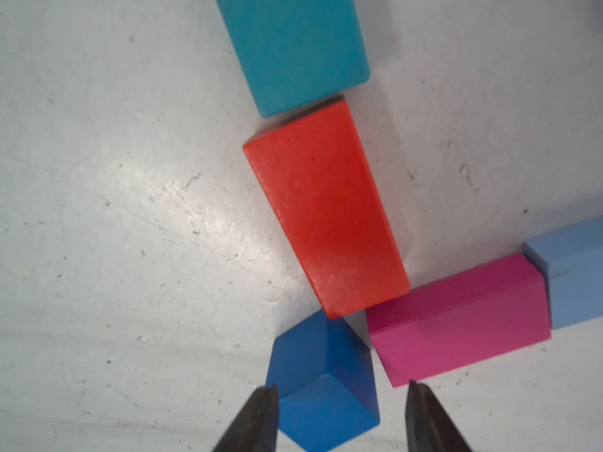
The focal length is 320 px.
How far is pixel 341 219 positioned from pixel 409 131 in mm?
33

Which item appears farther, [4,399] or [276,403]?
[4,399]

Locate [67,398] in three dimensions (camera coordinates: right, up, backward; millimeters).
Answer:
(-97, -68, -151)

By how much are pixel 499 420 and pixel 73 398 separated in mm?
190

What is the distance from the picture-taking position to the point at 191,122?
0.320 feet

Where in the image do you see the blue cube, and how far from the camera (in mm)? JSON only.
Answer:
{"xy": [321, 381], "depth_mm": 99}

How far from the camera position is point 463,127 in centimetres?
8.9

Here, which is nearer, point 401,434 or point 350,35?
point 350,35

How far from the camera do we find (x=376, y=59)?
3.32 inches

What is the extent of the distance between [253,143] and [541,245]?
97mm

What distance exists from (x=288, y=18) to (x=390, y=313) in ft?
0.28

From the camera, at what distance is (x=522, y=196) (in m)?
0.10

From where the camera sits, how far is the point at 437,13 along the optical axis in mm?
78

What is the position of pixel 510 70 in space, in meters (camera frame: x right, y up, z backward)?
(0.059, 0.041, -0.082)

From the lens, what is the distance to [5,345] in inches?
5.51

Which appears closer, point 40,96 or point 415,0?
point 415,0

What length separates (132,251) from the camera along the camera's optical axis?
118 mm

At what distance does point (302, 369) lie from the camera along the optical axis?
0.347 ft
